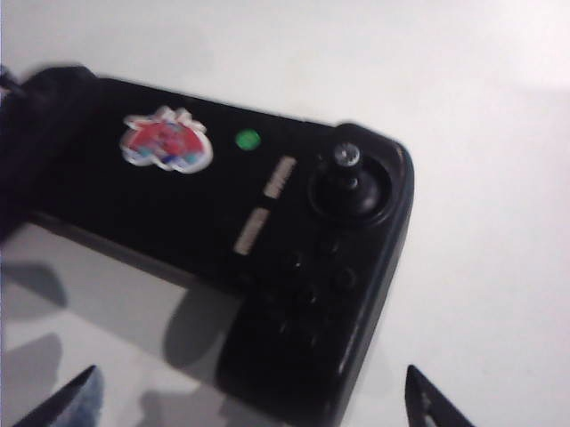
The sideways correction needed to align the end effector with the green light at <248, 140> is 1.1 cm to the left.
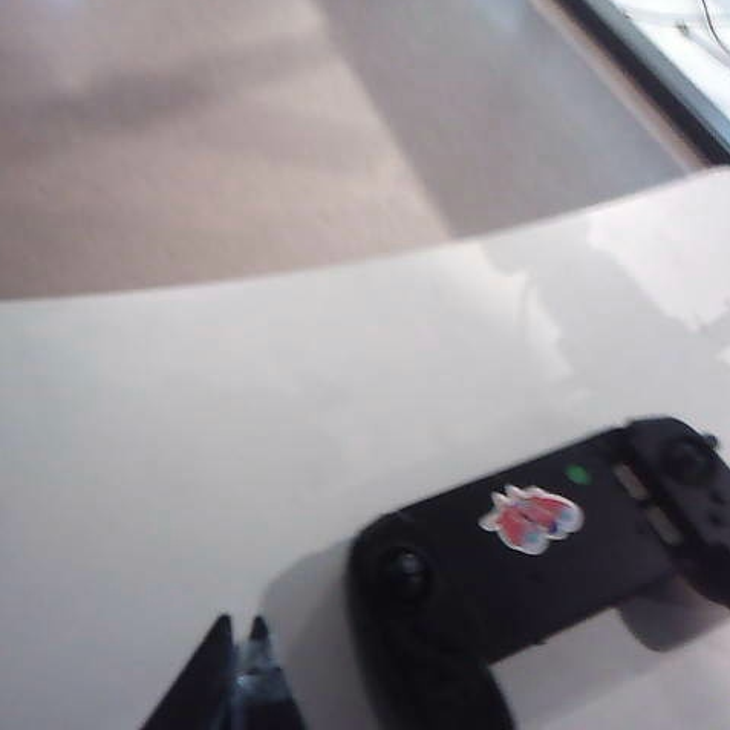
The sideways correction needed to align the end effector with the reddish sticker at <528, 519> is 12.0 cm to the right.
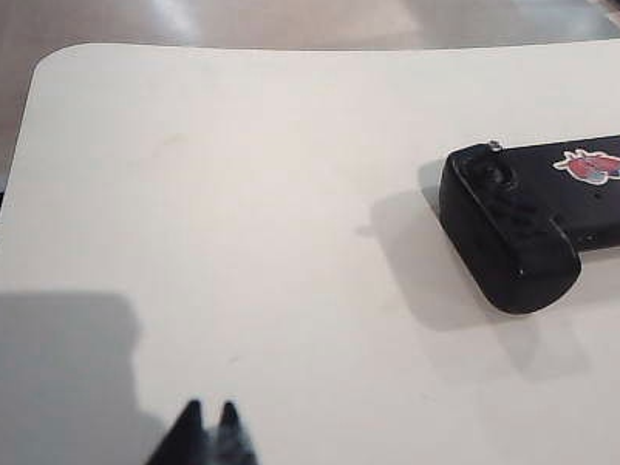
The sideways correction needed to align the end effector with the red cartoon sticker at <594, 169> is 20.5 cm to the right.
